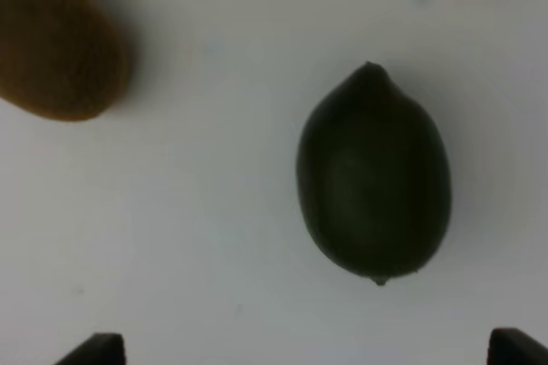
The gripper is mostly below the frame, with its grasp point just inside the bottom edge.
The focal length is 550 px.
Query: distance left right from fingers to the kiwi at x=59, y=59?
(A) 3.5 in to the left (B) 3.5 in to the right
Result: A
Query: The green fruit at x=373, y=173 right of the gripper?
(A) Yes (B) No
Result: A
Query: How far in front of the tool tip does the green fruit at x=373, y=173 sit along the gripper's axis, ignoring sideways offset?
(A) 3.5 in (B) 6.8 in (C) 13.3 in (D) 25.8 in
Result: A
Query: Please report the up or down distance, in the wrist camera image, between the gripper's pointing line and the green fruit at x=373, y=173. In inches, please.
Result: 0.5 in up
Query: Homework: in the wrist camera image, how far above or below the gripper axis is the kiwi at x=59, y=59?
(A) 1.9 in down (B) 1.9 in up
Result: B
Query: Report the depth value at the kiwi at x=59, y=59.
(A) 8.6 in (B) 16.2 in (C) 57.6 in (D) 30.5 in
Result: A
